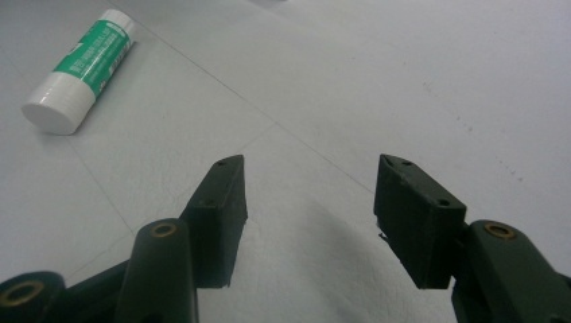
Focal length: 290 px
> Looking at this photo, would you say the spot at pixel <391, 300> is nearer to the camera than the spot at pixel <275, 85>? Reply YES or NO.
YES
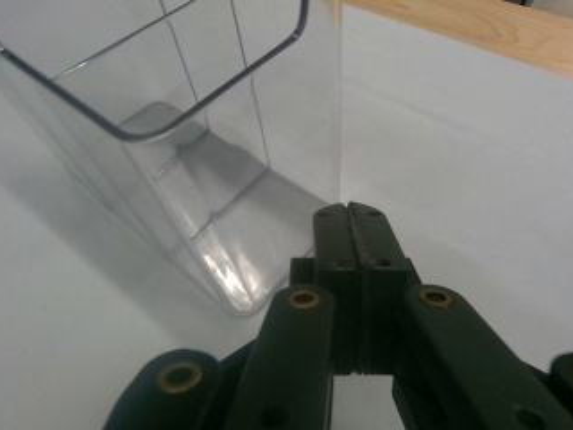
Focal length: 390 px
> Looking at this photo, would you say the spot at pixel <414, 326> is nearer to the camera than the spot at pixel <77, 380>? Reply YES or NO.
YES
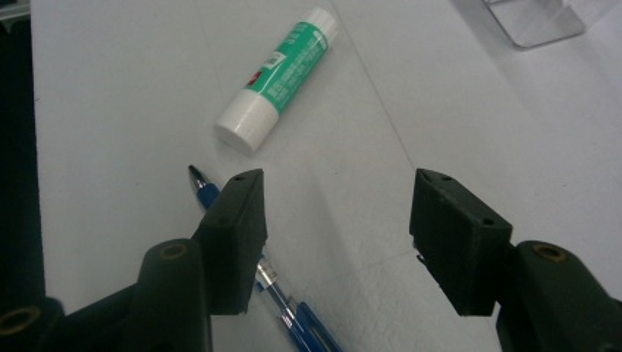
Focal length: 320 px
> Looking at this photo, would you say the spot at pixel <417, 94> is nearer to the camera than the spot at pixel <540, 247>? Reply YES or NO.
NO
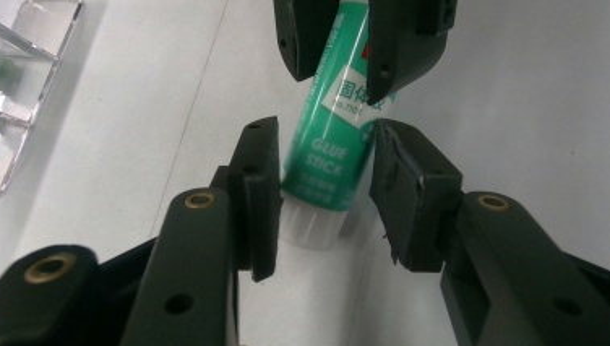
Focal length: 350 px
> Looking at this photo, would you say the spot at pixel <429, 179> is nearer to the camera than the spot at pixel <114, 153>? Reply YES or NO.
YES
